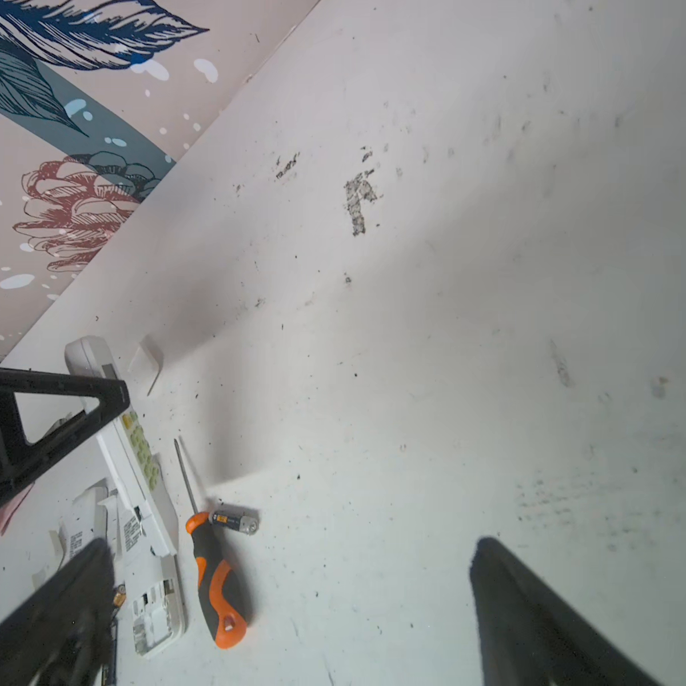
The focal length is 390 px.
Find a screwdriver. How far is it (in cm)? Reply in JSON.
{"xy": [218, 582], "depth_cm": 24.8}
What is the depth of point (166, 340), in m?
0.39
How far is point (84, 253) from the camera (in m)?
0.62
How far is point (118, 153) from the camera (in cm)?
49.7
